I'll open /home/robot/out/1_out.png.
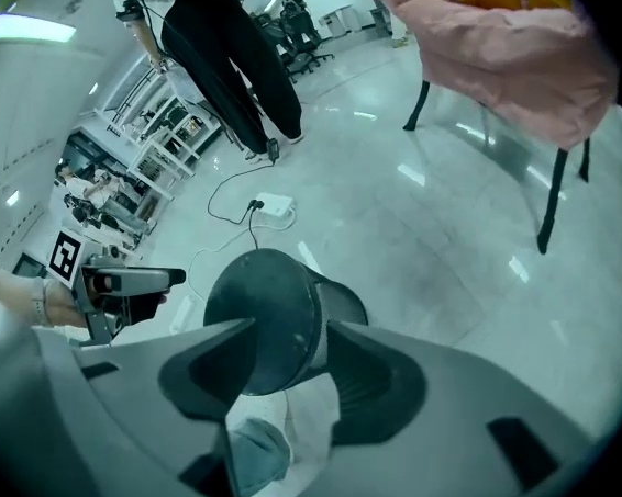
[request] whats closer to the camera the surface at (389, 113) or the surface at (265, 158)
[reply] The surface at (389, 113) is nearer the lens.
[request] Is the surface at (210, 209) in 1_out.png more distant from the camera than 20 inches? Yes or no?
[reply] Yes.
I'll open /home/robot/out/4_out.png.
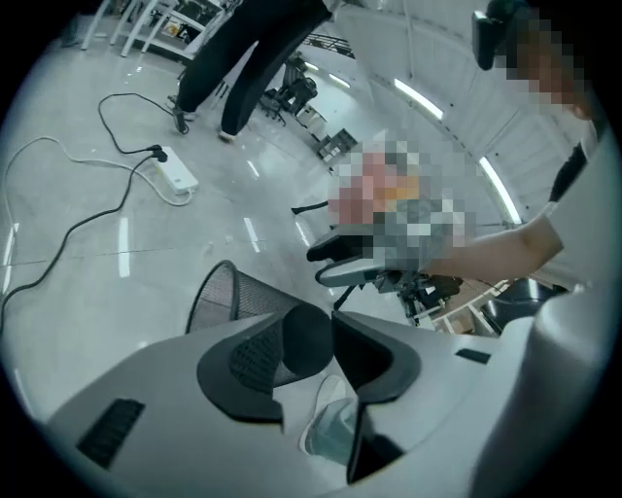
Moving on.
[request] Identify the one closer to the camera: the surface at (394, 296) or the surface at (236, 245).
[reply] The surface at (236, 245) is closest.
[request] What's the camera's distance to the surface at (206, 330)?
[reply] 2.8 inches or so.
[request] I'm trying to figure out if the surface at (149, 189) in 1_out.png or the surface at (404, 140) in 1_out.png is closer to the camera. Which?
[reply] The surface at (404, 140) in 1_out.png is closer.
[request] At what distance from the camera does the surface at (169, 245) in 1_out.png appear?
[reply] It's 44.7 inches away.
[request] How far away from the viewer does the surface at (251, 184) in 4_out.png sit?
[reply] I'd say 27.9 inches.
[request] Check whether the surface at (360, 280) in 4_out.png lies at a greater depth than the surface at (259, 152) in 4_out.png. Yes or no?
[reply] No.
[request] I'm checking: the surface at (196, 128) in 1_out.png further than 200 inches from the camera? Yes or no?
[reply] No.
